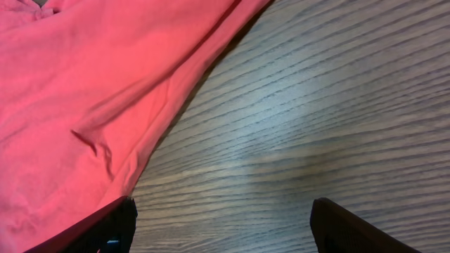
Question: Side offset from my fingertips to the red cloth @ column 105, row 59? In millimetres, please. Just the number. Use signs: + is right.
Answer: -135

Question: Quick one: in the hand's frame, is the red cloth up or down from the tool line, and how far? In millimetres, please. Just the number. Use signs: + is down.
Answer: -32

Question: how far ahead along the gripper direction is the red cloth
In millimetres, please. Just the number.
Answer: 194

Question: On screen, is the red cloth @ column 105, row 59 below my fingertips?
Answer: no

